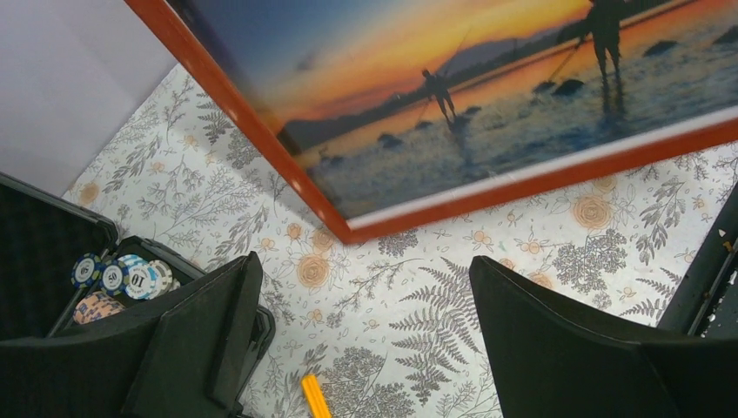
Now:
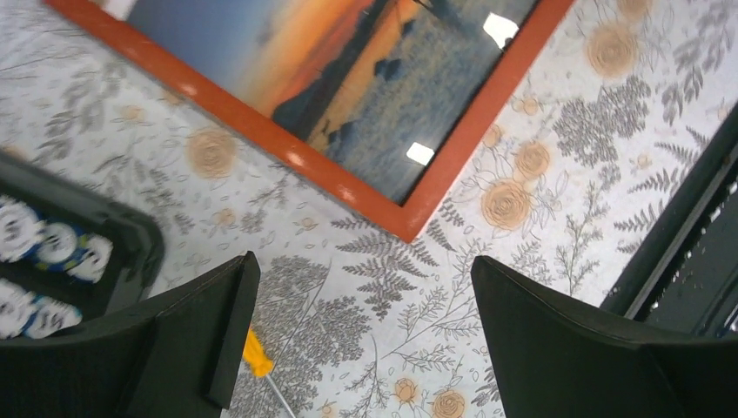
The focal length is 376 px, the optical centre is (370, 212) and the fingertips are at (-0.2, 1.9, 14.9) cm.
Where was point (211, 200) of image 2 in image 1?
[308, 302]
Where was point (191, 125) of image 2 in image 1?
[302, 252]
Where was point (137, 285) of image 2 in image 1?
[255, 356]
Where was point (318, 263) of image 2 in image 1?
[378, 354]
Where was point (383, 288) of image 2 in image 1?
[425, 378]
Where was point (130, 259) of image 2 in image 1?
[257, 336]
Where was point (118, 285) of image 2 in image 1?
[247, 352]
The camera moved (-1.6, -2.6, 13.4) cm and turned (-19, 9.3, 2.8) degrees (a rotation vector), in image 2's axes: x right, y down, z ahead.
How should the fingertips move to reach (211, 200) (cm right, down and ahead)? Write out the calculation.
Match in image 1: (308, 302)
Lens distortion: small
Without the rotation = (308, 302) rotated by (19, -9.3, -2.8) degrees = (246, 181)
Disparity in x = 246 − 211 = 35 px
Pixels from centre = 246 − 370 = -124 px
Depth = (focal length × move right − pixels from centre × move ahead) / disparity = (376 × (-1.6) − (-124) × 13.4) / 35 = (-601.6 − (-1661.6)) / 35 = 1060 / 35 = 30.3 cm
Right of the camera = (x − centre x) × depth / focal length = (211 − 370) × 30.3 / 376 = -12.8 cm
Down from the camera = (y − centre y) × depth / focal length = (200 − 212) × 30.3 / 376 = -1.0 cm
From the fingertips = (right, down, depth) − fingertips = (-12.8, -1.0, 30.3) − (-0.2, 1.9, 14.9) = (-12.6, -2.9, 15.4) cm
Is that point where the fingertips would close? no
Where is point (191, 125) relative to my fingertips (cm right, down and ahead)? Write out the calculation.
Match in image 1: (302, 252)
Lens distortion: small
Without the rotation = (302, 252) rotated by (19, -9.3, -2.8) degrees = (233, 130)
Disparity in x = 233 − 191 = 42 px
Pixels from centre = 233 − 370 = -137 px
Depth = (focal length × move right − pixels from centre × move ahead) / disparity = (376 × (-1.6) − (-137) × 13.4) / 42 = (-601.6 − (-1835.8)) / 42 = 1234.2 / 42 = 29.4 cm
Right of the camera ≈ -14.2 cm
Down from the camera ≈ -6.9 cm
From the fingertips = (right, down, depth) − fingertips = (-14.2, -6.9, 29.4) − (-0.2, 1.9, 14.9) = (-14.0, -8.8, 14.5) cm
Is that point where the fingertips would close? no
